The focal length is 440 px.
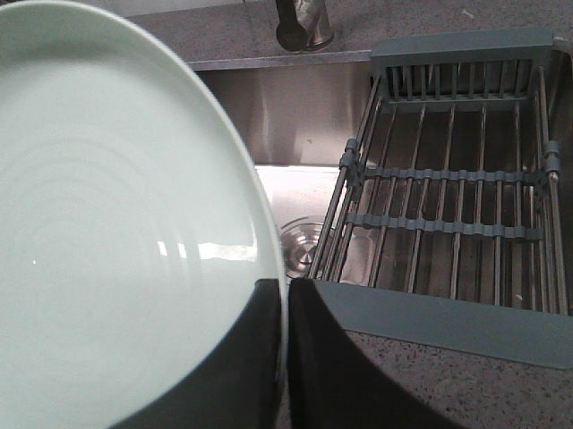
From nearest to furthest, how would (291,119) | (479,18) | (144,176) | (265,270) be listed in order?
1. (265,270)
2. (144,176)
3. (479,18)
4. (291,119)

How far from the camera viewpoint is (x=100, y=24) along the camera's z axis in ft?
0.525

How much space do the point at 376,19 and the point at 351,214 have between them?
0.875ft

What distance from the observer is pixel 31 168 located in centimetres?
17.7

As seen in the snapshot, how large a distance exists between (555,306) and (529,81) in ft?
0.920

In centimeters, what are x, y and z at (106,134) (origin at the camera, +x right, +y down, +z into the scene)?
(-7.0, -2.6, 17.5)

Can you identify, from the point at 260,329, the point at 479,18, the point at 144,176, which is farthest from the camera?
the point at 479,18

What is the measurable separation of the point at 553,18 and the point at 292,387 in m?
0.507

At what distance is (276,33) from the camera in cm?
55.4

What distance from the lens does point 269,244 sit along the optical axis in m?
0.144

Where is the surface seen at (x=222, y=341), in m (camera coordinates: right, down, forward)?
(-0.012, 0.027, 0.084)

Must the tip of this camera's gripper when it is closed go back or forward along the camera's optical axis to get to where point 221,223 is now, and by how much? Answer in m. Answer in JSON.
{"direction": "forward", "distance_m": 0.043}

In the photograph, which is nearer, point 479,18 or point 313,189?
point 479,18

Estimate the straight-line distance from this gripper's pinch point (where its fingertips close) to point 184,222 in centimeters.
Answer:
6.3

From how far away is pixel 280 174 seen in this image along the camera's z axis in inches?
28.27

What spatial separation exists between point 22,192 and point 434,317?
0.259 metres

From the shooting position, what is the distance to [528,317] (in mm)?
291

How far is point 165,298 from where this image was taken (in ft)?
0.535

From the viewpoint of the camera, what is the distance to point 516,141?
1.632 feet

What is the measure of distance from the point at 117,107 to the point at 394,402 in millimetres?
152

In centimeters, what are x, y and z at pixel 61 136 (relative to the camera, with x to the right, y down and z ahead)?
(-8.9, -2.6, 17.7)

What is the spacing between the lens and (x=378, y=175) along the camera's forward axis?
51.6cm

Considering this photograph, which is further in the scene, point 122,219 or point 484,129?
point 484,129

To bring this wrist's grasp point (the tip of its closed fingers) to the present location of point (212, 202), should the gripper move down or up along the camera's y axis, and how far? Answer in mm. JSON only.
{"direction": "up", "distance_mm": 29}

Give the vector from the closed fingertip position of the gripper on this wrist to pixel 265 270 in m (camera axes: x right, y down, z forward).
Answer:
(-0.007, -0.006, 0.029)

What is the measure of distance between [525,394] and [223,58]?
503 mm
